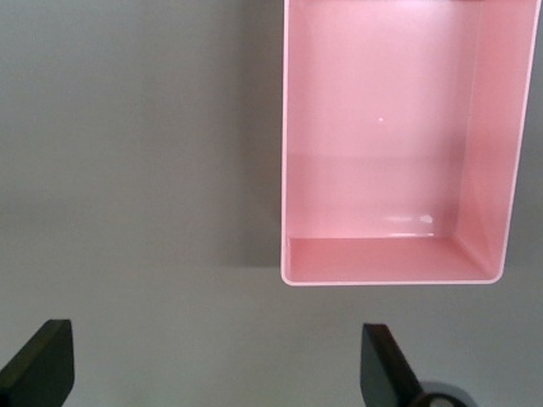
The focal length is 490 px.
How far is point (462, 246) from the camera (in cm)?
59.4
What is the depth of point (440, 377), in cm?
67.4
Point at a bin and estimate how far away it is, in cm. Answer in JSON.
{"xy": [410, 128], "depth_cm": 58.3}
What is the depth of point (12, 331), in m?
0.65
